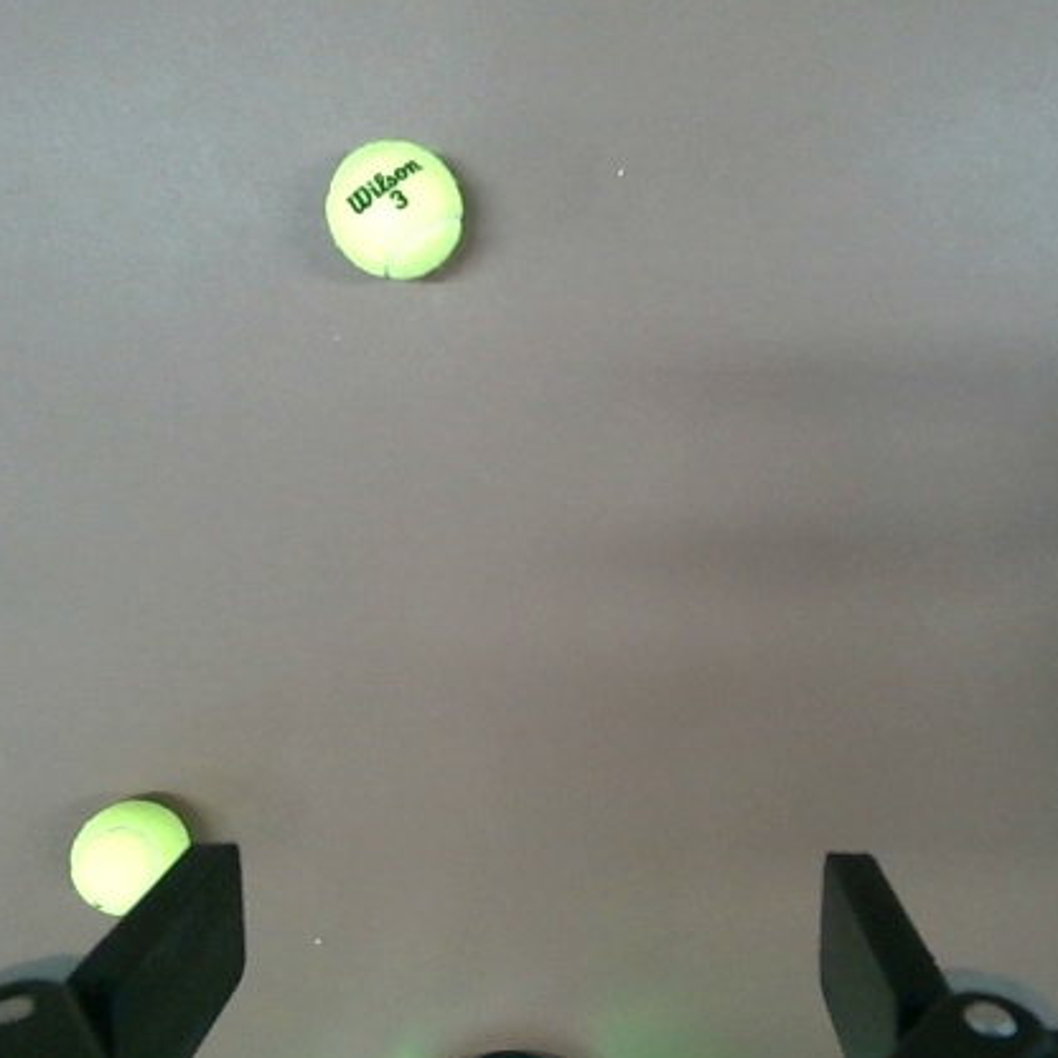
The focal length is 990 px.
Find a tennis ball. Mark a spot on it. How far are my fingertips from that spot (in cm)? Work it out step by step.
Where the fingertips would meet: pixel (533, 907), depth ≈ 16.4 cm
Tennis ball: pixel (392, 194), depth ≈ 48.2 cm
Forward = object depth - fingertip depth = 48.2 - 16.4 = 31.8 cm
Right of the fingertips ≈ -8.9 cm
Down from the fingertips ≈ -22.9 cm
Straight-line distance = √(forward² + right² + down²) = √(31.8² + (-8.9)² + (-22.9)²) = 40.2 cm
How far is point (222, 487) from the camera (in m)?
0.58
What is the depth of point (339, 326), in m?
0.56
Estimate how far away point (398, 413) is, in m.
0.57
